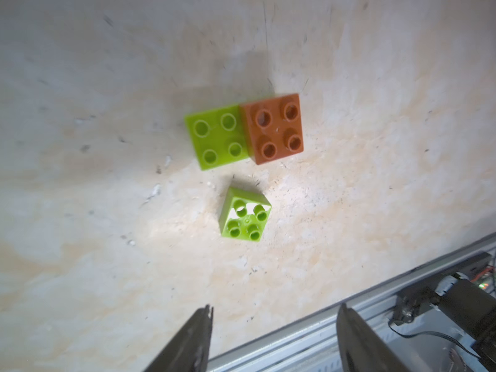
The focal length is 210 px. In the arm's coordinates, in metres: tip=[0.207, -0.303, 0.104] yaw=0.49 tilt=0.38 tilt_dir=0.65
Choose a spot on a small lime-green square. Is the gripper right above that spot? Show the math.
Small lime-green square: at (245, 214)
Spot straight below the gripper: (234, 232)
Error right in the picture ≈ 0.008 m
Error up in the picture ≈ 0.011 m
Picture right, in the arm's axes = (cos(yaw), sin(yaw)) = (cos(0.49), sin(0.49)) = (0.882, 0.471)
Picture up, in the arm's axes = (-sin(yaw), cos(yaw)) = (-0.471, 0.882)
Move = error right · picture right + error up · picture up = 0.008 · (0.882, 0.471) + 0.011 · (-0.471, 0.882) = (0.002, 0.013) m
New position = tip + move = (0.207, -0.303) + (0.002, 0.013) = (0.209, -0.290) m
Distance to move = √(0.002² + 0.013²) = 0.013 m
Lined up (within 0.02 m)? 0.013 < 0.02, so yes
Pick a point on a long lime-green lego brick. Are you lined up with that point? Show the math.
Long lime-green lego brick: at (212, 138)
Spot straight below the gripper: (234, 232)
Error right in the picture ≈ -0.010 m
Error up in the picture ≈ 0.063 m
Picture right, in the arm's axes = (cos(yaw), sin(yaw)) = (cos(0.49), sin(0.49)) = (0.882, 0.471)
Picture up, in the arm's axes = (-sin(yaw), cos(yaw)) = (-0.471, 0.882)
Move = error right · picture right + error up · picture up = -0.010 · (0.882, 0.471) + 0.063 · (-0.471, 0.882) = (-0.038, 0.051) m
New position = tip + move = (0.207, -0.303) + (-0.038, 0.051) = (0.169, -0.252) m
Distance to move = √((-0.038)² + 0.051²) = 0.064 m
Lined up (within 0.02 m)? 0.064 ≥ 0.02, so no
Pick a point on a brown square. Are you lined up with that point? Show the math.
Brown square: at (272, 129)
Spot straight below the gripper: (234, 232)
Error right in the picture ≈ 0.021 m
Error up in the picture ≈ 0.069 m
Picture right, in the arm's axes = (cos(yaw), sin(yaw)) = (cos(0.49), sin(0.49)) = (0.882, 0.471)
Picture up, in the arm's axes = (-sin(yaw), cos(yaw)) = (-0.471, 0.882)
Move = error right · picture right + error up · picture up = 0.021 · (0.882, 0.471) + 0.069 · (-0.471, 0.882) = (-0.014, 0.071) m
New position = tip + move = (0.207, -0.303) + (-0.014, 0.071) = (0.193, -0.232) m
Distance to move = √((-0.014)² + 0.071²) = 0.072 m
Lined up (within 0.02 m)? 0.072 ≥ 0.02, so no
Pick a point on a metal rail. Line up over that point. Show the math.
Metal rail: at (303, 334)
Spot straight below the gripper: (234, 232)
Error right in the picture ≈ 0.080 m
Error up in the picture ≈ -0.177 m
Picture right, in the arm's axes = (cos(yaw), sin(yaw)) = (cos(0.49), sin(0.49)) = (0.882, 0.471)
Picture up, in the arm's axes = (-sin(yaw), cos(yaw)) = (-0.471, 0.882)
Move = error right · picture right + error up · picture up = 0.080 · (0.882, 0.471) + (-0.177) · (-0.471, 0.882) = (0.154, -0.118) m
New position = tip + move = (0.207, -0.303) + (0.154, -0.118) = (0.361, -0.421) m
Distance to move = √(0.154² + (-0.118)²) = 0.194 m
Lined up before moving (within 0.02 m)? 0.194 ≥ 0.02, so no
